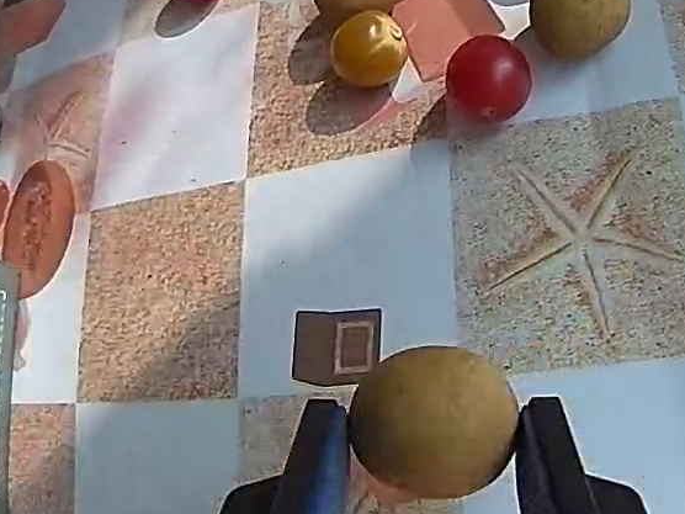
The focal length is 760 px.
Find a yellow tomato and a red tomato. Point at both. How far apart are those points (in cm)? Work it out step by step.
Yellow tomato: pixel (368, 49), depth ≈ 20.2 cm
Red tomato: pixel (484, 72), depth ≈ 18.6 cm
Difference across the image ≈ 3.2 cm
Depth difference = 20.2 - 18.6 = 1.6 cm
Total distance = √(difference across the image² + depth difference²) = √(3.2² + 1.6²) = 3.6 cm
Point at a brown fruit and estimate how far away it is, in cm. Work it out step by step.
Position in the image: (430, 423)
Edge pixels: (349, 422), (515, 422)
Span in pixels = 515 - 349 = 166 px
Actual span ≈ 2.6 cm
Depth = focal length × actual span / span in pixels = 760 × 2.6 / 166 = 11.9 cm
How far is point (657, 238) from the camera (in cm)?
17.7
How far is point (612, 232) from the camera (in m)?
0.182
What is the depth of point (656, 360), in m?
0.168
